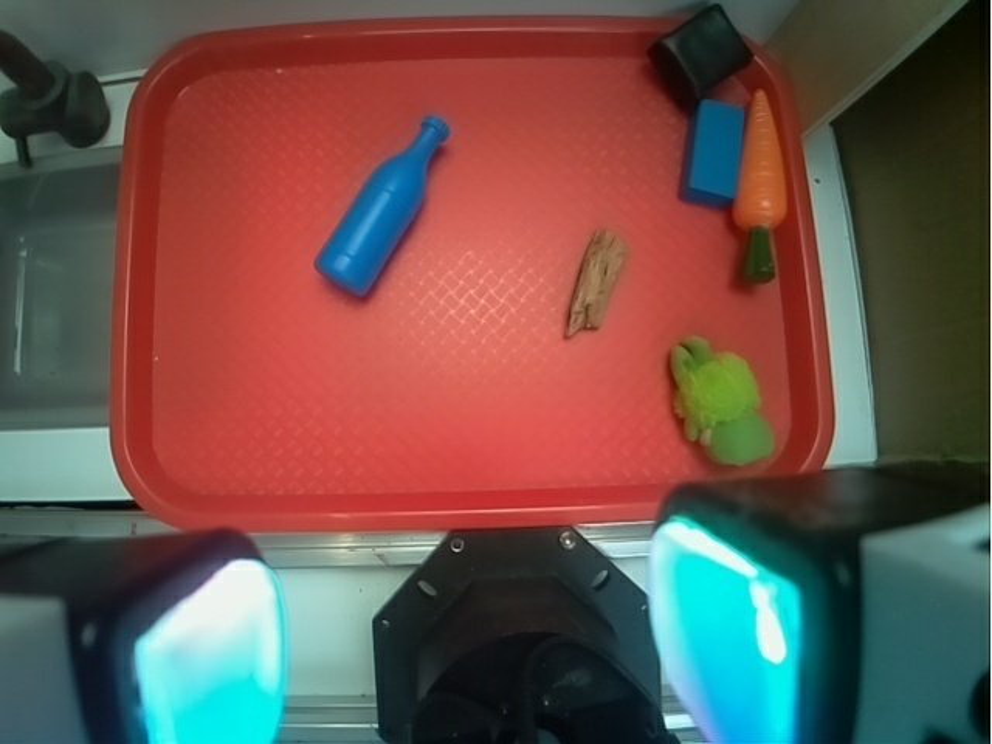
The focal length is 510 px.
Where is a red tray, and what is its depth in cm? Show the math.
Position in the image: (464, 464)
Edges: (117, 280), (818, 268)
Apparent size = sqrt((818 - 117)^2 + (280 - 268)^2) = 701 px
Physical size ≈ 41.5 cm
Distance = focal length * physical size / apparent size = 510 * 41.5 / 701 = 30.2 cm
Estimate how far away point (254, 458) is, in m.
0.298
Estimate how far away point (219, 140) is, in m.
0.315
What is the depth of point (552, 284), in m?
0.307
